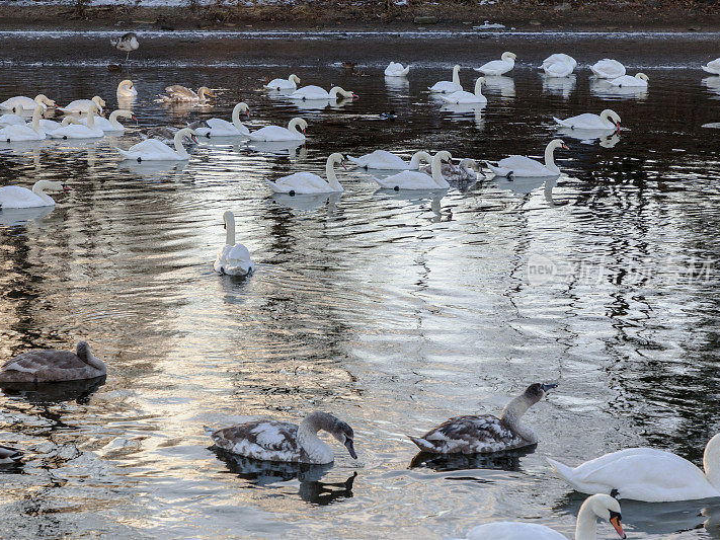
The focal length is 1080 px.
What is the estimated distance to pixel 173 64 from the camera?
4466 cm

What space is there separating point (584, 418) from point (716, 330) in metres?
3.37

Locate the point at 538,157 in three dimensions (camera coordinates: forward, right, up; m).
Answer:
(24.71, 4.08, 2.57)

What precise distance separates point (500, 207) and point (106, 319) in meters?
9.17

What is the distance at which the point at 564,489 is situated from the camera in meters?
8.91

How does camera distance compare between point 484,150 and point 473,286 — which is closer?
point 473,286

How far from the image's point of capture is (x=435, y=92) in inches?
1478

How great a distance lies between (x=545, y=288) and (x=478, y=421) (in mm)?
5373

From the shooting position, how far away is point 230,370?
37.0ft

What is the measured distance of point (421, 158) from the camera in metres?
23.0

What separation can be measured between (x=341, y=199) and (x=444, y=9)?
33.7 m

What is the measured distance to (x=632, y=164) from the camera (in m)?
24.0

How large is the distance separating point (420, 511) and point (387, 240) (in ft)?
29.7

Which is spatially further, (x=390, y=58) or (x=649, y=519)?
(x=390, y=58)

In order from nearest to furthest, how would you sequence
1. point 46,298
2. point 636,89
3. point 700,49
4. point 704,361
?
point 704,361
point 46,298
point 636,89
point 700,49

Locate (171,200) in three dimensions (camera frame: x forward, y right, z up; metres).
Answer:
(20.33, -3.56, 1.32)

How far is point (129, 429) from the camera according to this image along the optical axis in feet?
32.0

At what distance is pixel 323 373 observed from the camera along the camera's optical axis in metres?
11.3

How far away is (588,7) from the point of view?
52.5 meters

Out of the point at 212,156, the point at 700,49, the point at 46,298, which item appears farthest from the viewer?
the point at 700,49

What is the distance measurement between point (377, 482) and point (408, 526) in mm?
822

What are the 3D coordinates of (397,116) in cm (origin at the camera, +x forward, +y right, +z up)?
(3145, 109, 449)

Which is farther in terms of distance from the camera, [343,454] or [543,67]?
[543,67]
